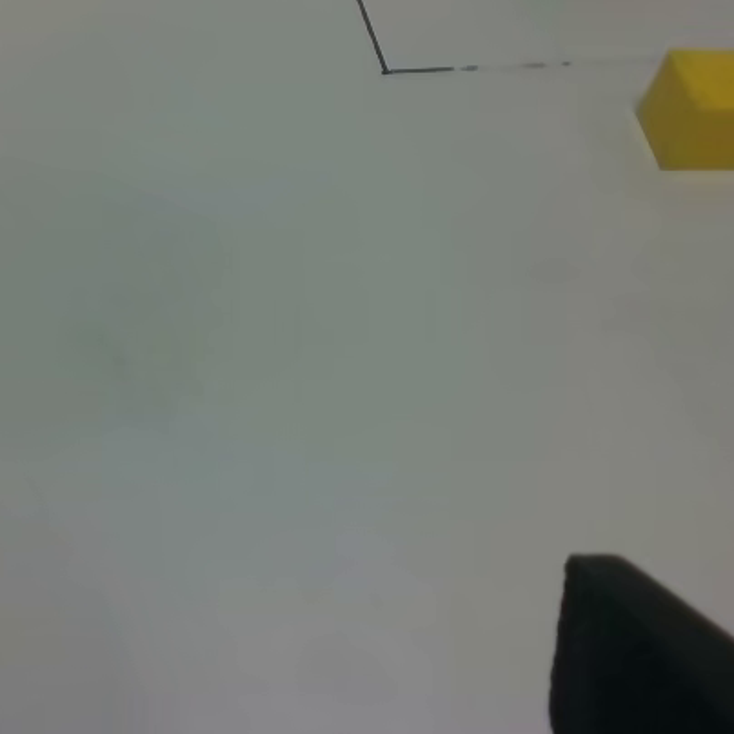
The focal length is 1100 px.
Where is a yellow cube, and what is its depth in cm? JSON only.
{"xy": [709, 108], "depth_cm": 47.7}
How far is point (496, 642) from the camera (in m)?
0.36
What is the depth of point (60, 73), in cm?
50.8
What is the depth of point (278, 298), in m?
0.44
